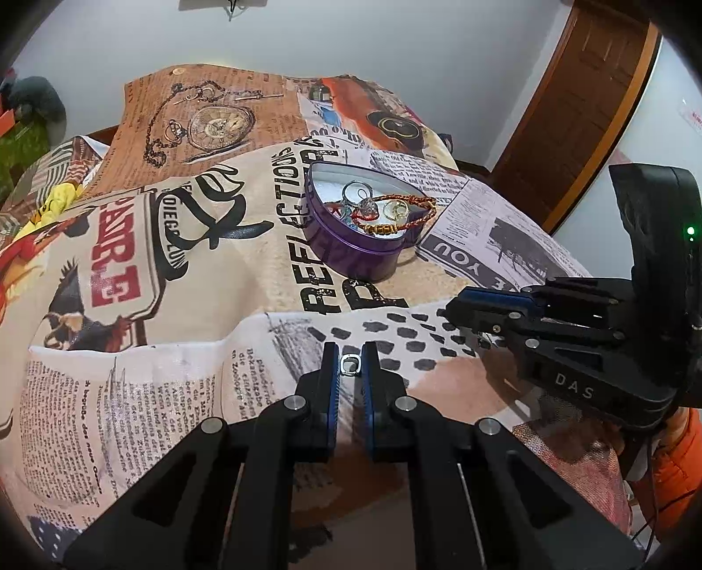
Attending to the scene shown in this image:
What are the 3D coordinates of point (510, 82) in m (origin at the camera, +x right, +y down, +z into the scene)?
(1.124, -1.432, 1.250)

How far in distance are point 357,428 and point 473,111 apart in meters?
2.041

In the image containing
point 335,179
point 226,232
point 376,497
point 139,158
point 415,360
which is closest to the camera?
point 376,497

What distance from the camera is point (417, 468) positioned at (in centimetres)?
5.4

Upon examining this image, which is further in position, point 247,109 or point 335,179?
point 247,109

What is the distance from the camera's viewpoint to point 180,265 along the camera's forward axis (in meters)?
0.154

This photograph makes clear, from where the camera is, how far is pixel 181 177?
31.5cm

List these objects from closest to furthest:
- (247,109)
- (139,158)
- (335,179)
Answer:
1. (335,179)
2. (139,158)
3. (247,109)

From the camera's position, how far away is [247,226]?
0.172 meters

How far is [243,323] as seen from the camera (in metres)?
0.123

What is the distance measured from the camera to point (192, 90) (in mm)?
359

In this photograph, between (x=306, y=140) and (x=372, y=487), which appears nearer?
(x=372, y=487)

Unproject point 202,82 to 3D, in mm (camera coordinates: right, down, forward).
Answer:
(-303, -412, 372)

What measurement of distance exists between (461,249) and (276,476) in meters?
0.215

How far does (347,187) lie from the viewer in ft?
0.655

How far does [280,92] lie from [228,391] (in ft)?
1.964

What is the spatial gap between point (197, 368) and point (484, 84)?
203.4 cm

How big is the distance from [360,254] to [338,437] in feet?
0.330

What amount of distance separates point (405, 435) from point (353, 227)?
0.127 m

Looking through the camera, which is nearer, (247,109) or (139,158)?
(139,158)

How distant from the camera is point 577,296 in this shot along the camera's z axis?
0.120 m

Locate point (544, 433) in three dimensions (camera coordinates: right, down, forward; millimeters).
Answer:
(104, 81, 101)

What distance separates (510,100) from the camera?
1389mm
